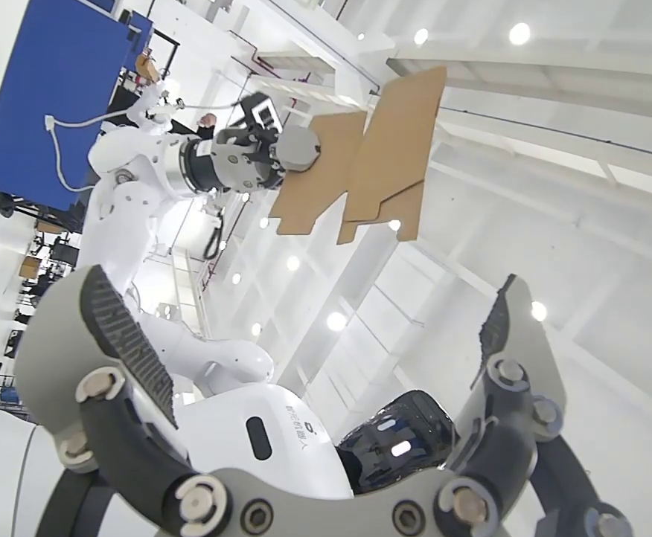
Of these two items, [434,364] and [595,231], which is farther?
[434,364]

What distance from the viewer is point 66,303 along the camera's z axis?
0.087 metres

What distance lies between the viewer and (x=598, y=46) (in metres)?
3.575

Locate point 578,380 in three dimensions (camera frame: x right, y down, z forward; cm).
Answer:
(267.2, 118.4, 361.3)

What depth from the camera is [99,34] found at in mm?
964

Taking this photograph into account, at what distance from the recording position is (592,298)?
12.477 feet

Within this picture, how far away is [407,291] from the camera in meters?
5.464

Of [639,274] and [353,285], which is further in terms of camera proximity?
[353,285]

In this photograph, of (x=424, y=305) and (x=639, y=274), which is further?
(x=424, y=305)

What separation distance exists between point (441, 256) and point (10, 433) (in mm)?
5386

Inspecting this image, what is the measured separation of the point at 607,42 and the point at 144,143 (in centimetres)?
497.2

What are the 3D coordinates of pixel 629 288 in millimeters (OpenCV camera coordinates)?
(3186, 205, 3552)

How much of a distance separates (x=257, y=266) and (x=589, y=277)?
19.977 ft

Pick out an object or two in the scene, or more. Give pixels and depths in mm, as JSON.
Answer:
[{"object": "carton", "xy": [397, 152], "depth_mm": 347}, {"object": "blue partition", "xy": [70, 68], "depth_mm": 977}]

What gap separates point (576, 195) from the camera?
4.196 meters

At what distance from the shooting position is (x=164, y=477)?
0.222 ft

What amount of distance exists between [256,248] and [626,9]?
705.0cm

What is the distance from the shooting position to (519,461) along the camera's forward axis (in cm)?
7.1
